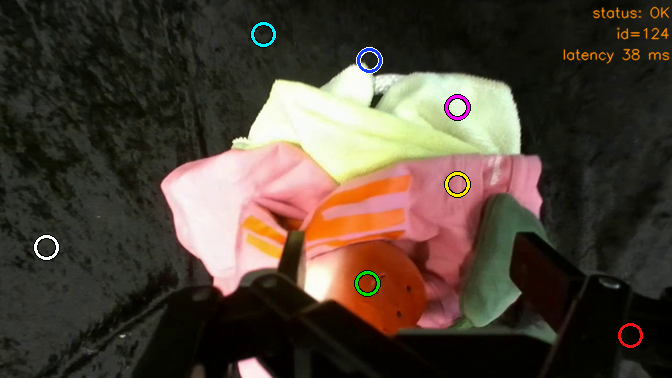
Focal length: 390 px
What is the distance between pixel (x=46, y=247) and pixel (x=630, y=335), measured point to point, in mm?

Roughly 428 millimeters.

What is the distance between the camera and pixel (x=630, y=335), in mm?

111 millimeters, roughly.

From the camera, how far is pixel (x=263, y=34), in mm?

Close to 297 millimeters.

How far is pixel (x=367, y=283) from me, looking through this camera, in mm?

About 203 millimeters from the camera.

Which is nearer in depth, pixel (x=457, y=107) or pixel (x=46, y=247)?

Pixel (x=457, y=107) is in front.

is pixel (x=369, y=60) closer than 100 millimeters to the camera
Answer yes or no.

no

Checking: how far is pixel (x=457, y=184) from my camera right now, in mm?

About 228 millimeters.

